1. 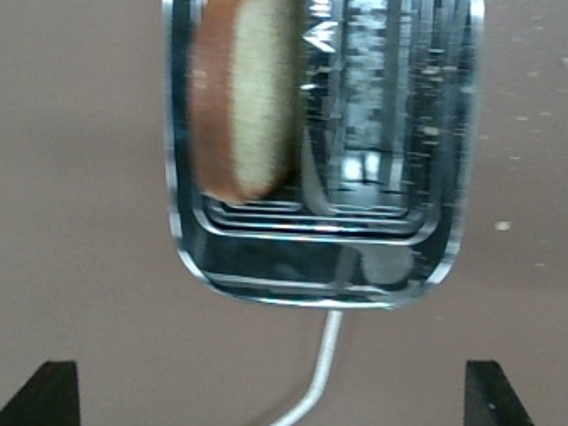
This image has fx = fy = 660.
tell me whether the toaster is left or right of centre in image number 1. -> right
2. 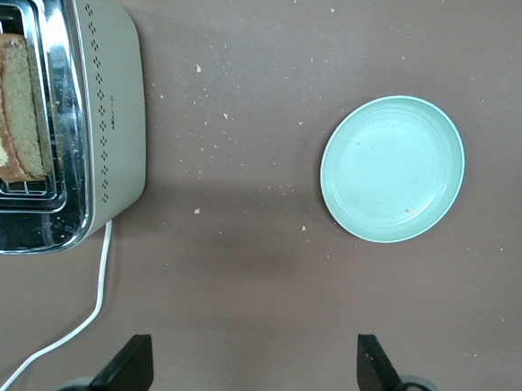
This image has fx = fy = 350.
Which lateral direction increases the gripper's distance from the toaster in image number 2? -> right
